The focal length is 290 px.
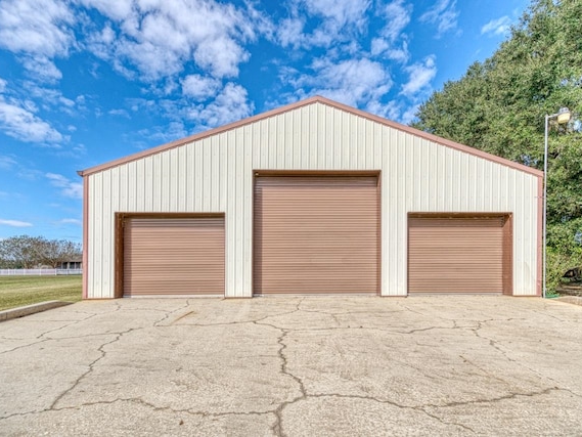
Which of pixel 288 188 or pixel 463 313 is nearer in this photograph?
pixel 463 313

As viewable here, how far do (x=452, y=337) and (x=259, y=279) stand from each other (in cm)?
514

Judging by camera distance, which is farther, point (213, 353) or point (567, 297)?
point (567, 297)

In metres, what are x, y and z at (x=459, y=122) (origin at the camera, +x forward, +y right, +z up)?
(19.09, 11.50, 6.56)

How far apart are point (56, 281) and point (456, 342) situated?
22105 mm

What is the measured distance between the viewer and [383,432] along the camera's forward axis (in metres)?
2.14

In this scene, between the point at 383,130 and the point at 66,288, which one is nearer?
the point at 383,130

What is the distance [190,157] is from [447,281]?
8.18 metres

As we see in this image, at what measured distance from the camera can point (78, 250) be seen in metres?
40.6

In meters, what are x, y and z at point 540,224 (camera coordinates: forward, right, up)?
(8.00, 7.20, -0.17)

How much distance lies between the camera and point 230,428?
224 centimetres

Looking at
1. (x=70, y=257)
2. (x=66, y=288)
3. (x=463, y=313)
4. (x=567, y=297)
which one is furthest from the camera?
(x=70, y=257)

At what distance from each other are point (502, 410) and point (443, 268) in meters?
6.38

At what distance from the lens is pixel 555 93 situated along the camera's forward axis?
1109 cm

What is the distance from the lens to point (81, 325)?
5.38 meters

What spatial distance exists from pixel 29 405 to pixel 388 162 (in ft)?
27.0

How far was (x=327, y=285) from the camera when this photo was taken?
8.22 m

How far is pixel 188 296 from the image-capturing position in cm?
822

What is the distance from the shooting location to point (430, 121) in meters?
20.3

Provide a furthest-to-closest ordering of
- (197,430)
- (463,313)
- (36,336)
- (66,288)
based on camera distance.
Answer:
(66,288)
(463,313)
(36,336)
(197,430)

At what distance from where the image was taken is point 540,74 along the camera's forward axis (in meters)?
11.5

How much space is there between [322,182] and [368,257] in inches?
101

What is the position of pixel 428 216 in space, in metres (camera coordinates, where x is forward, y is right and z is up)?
(8.27, 4.03, 0.07)
